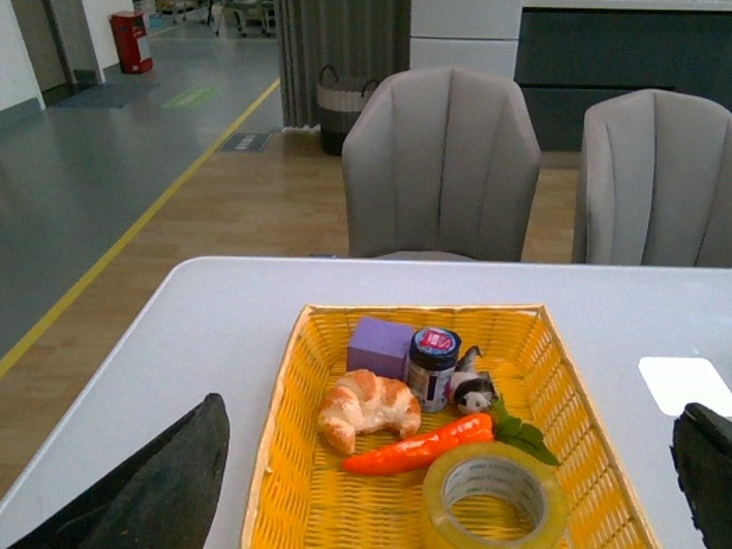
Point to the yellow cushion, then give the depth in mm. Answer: There isn't a yellow cushion in this view.
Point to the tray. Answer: 325,544
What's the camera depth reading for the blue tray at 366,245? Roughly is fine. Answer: I can't find the blue tray in this picture.
